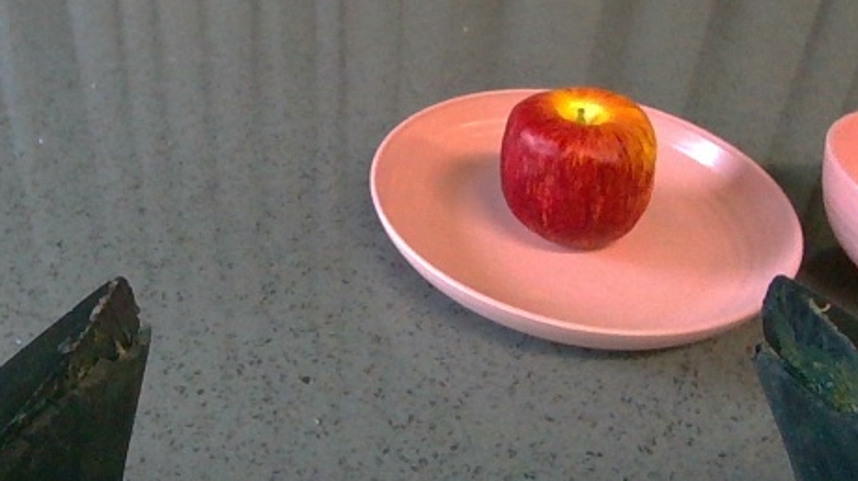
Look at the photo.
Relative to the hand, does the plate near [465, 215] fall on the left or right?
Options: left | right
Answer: right
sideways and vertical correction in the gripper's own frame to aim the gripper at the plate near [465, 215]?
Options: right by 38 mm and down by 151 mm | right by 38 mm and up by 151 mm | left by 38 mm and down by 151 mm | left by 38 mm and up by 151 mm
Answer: right by 38 mm and down by 151 mm
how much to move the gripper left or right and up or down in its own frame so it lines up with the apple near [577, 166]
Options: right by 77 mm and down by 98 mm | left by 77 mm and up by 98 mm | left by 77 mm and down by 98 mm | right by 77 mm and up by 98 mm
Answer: right by 77 mm and down by 98 mm
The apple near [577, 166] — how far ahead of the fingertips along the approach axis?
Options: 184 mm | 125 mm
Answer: 184 mm
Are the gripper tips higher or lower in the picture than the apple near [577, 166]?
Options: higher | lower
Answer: lower
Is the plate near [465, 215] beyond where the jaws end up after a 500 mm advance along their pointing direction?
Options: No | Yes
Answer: No
